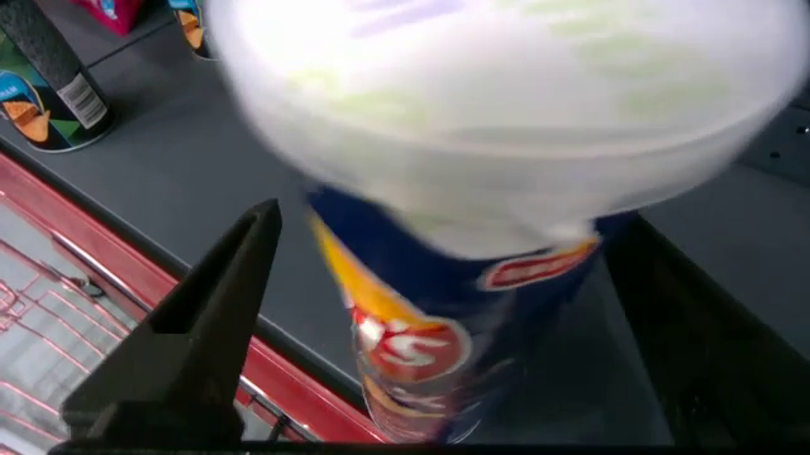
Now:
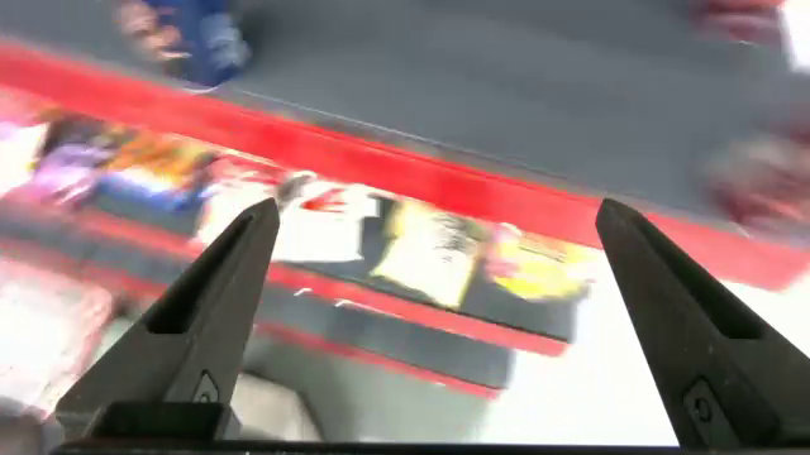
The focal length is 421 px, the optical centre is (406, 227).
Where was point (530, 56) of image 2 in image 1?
out of view
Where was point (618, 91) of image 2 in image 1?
out of view
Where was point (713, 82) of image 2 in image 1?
out of view
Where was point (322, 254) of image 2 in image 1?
out of view
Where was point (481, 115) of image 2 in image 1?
out of view
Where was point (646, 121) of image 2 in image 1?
out of view
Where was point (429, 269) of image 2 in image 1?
out of view
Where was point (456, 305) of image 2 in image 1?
out of view
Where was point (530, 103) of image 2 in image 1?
out of view
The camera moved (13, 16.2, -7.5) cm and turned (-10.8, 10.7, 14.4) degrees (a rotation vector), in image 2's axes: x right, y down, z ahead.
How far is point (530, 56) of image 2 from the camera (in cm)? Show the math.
Match in image 1: out of view, so can't triangulate
Estimated depth: about 32.4 cm
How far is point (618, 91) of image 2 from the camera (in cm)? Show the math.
Match in image 1: out of view, so can't triangulate
Estimated depth: about 31.4 cm
